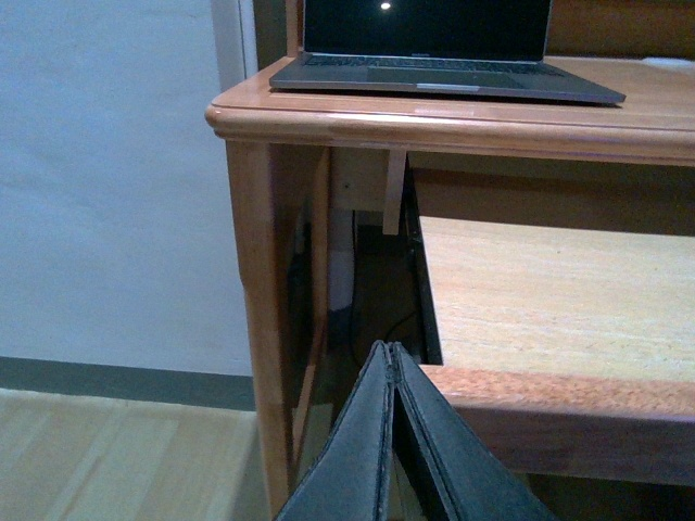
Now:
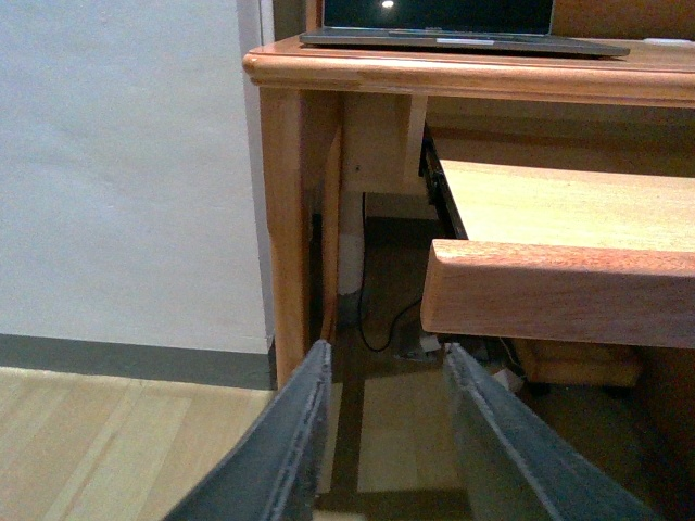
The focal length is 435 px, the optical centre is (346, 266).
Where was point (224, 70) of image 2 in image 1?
[202, 94]
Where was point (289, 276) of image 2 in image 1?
[265, 325]
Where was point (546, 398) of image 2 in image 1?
hidden
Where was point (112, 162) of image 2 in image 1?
[89, 186]
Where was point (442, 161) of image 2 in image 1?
[422, 219]
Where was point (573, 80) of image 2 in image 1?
[565, 138]
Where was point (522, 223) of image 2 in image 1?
[504, 313]
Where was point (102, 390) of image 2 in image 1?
[87, 411]
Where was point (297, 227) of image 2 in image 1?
[271, 278]
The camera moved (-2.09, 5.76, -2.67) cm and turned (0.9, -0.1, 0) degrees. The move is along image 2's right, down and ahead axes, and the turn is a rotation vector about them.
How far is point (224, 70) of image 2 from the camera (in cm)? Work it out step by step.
Same point in image 1: (202, 94)
Lens distortion: small
Corrected for the turn = (202, 94) rotated by (-0.9, 0.1, 0) degrees = (204, 102)
Parallax in y = 102 - 70 = 32 px
Pixels from centre = 102 - 266 = -164 px
Depth = (focal length * move down - pixels from centre * move ahead) / parallax = (435 * 5.76 - (-164) * (-2.67)) / 32 = (2505.6 - 437.88) / 32 = 2067.72 / 32 = 64.6 cm
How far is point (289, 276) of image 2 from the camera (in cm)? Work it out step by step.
Same point in image 1: (265, 325)
Lens distortion: small
Corrected for the turn = (265, 325) rotated by (-0.9, 0.1, 0) degrees = (266, 332)
Parallax in y = 332 - 276 = 56 px
Pixels from centre = 332 - 266 = 66 px
Depth = (focal length * move down - pixels from centre * move ahead) / parallax = (435 * 5.76 - 66 * (-2.67)) / 56 = (2505.6 - (-176.22)) / 56 = 2681.82 / 56 = 47.9 cm
